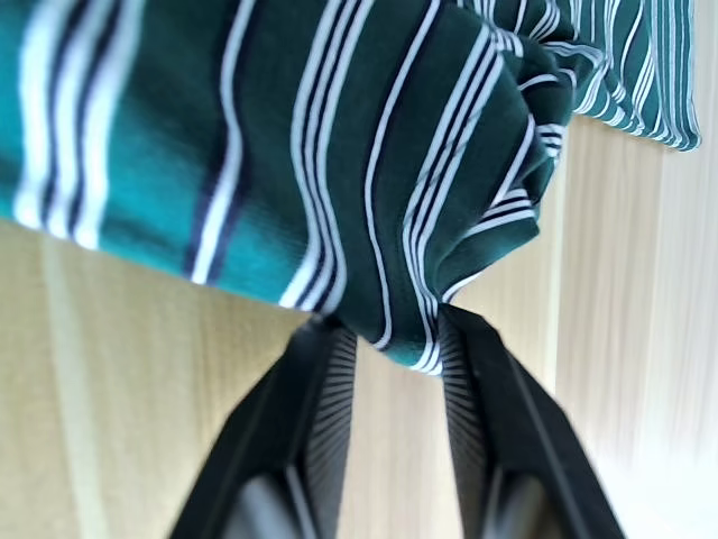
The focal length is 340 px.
How much distance separates the camera from the point at column 172, row 331? Answer in centimetres. Leave out the unit. 8.6
Camera distance of the point at column 255, row 330? Answer in centimetres. Leave out the unit. 9.4
camera to the point at column 57, row 58 distance pls
Answer in centimetres. Leave out the unit. 6.5
What's the distance to the point at column 235, row 309 from the camera position? Answer in centimetres. Leave out the unit. 9.0
How much farther from the viewer is the point at column 450, row 265 than the point at column 146, row 167? Answer in centimetres. Leave out the unit. 4.4
How far is the point at column 172, row 331 located from the point at column 146, row 167? Answer in centimetres. Leave out the unit. 3.9
How far into the scene is the point at column 121, row 438, counting from the camera? Answer in centimetres. Leave out the unit. 8.7
how far apart the point at column 255, row 330 and the point at column 121, row 438
Answer in centimetres. Leave out the unit. 4.2
